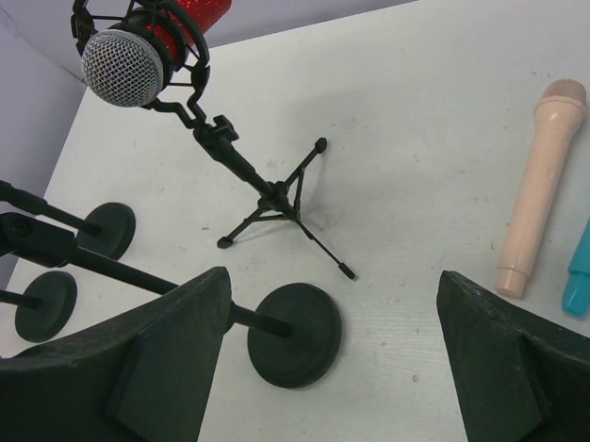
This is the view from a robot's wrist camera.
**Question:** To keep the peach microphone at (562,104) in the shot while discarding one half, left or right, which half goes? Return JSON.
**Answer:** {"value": "left"}

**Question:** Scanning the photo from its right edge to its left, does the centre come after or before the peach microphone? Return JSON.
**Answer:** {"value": "after"}

